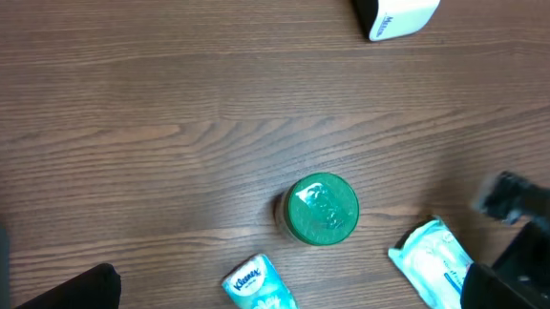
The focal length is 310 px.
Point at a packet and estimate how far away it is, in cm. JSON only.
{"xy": [432, 260], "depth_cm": 34.0}
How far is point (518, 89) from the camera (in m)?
0.436
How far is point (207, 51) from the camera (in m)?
0.378
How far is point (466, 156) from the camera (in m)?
0.402
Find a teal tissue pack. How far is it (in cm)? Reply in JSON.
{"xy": [256, 289], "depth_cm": 30.2}
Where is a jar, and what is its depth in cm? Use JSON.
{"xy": [317, 206], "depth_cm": 27.0}
